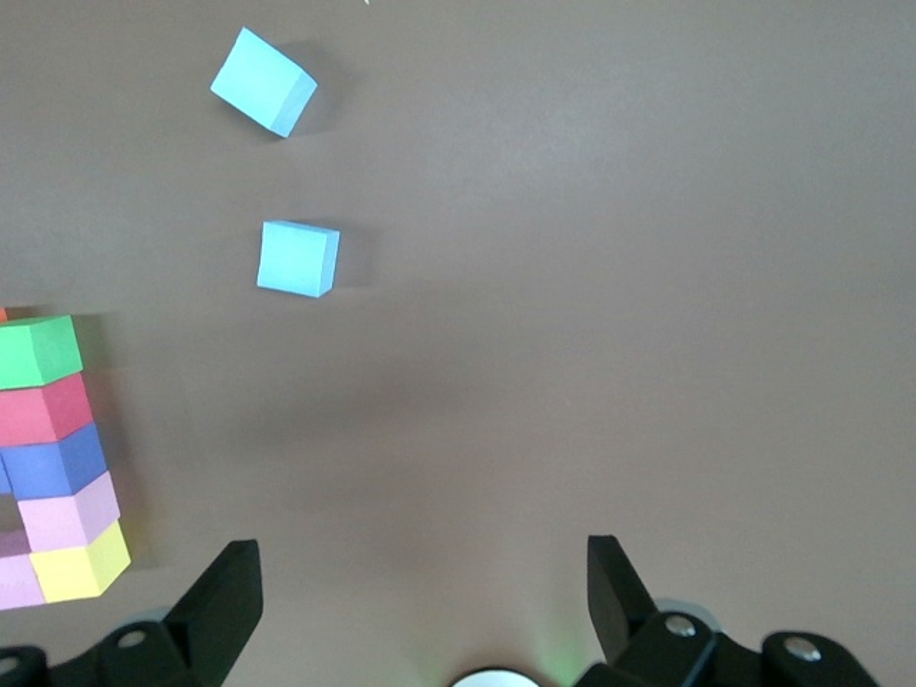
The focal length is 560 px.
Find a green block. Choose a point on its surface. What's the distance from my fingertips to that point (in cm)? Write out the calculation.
Where the fingertips would meet: at (424, 547), depth ≈ 16.4 cm
Green block: at (39, 349), depth ≈ 54.3 cm
Ahead = object depth - fingertip depth = 54.3 - 16.4 = 37.9 cm
Right of the fingertips ≈ -40.7 cm
Down from the fingertips ≈ -5.6 cm
Straight-line distance = √(ahead² + right² + down²) = √(37.9² + (-40.7)² + (-5.6)²) = 55.9 cm
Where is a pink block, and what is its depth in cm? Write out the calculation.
Pixel: (39, 414)
Edges: (36, 388), (49, 441)
Apparent size = √((49 - 36)² + (441 - 388)²) = 55 px
Actual size ≈ 5.6 cm
Depth = focal length · actual size / apparent size = 560 · 5.6 / 55 = 57.0 cm
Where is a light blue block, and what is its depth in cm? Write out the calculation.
Pixel: (259, 79)
Edges: (245, 112), (283, 55)
Apparent size = √((283 - 245)² + (112 - 55)²) = 69 px
Actual size ≈ 5.9 cm
Depth = focal length · actual size / apparent size = 560 · 5.9 / 69 = 47.9 cm
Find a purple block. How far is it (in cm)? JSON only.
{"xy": [20, 590], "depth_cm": 59.9}
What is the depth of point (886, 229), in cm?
57.6
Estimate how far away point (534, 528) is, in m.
0.655
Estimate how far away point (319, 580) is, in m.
0.668
